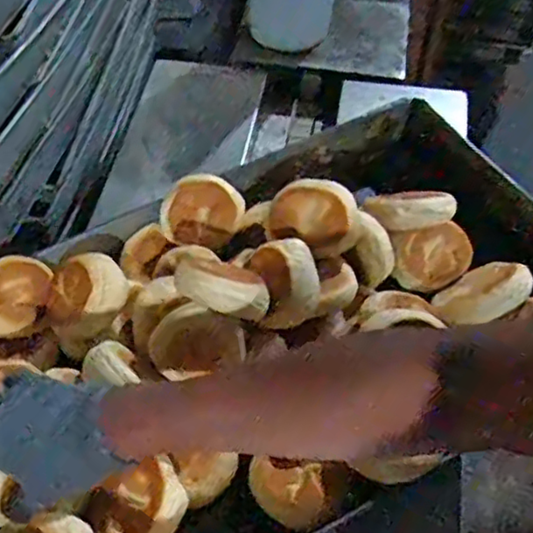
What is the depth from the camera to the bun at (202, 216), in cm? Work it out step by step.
Opposite edges: (159, 210), (245, 210)
Real size across the view ≈ 9.5 cm
Apparent size = 245 − 159 = 86 px
Focal length ≈ 650 px
Distance from the camera = focal length × real size ÷ apparent size = 650 × 9.5 ÷ 86 = 71.8 cm
